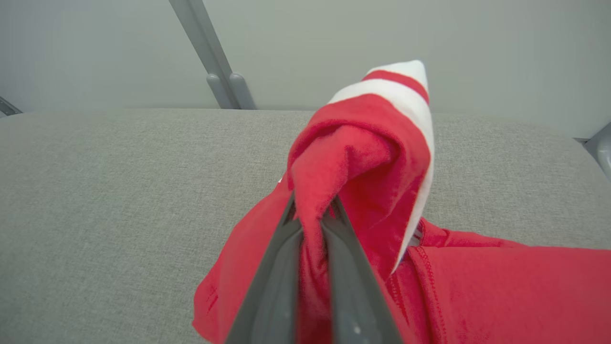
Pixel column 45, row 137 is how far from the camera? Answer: ~0.363 metres
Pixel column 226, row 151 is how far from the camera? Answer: ~0.301 metres
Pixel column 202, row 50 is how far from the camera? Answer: ~0.564 metres
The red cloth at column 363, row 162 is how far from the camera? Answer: ~0.093 metres
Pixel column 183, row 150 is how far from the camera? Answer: ~0.309 metres
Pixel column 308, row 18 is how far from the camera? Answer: ~0.463 metres
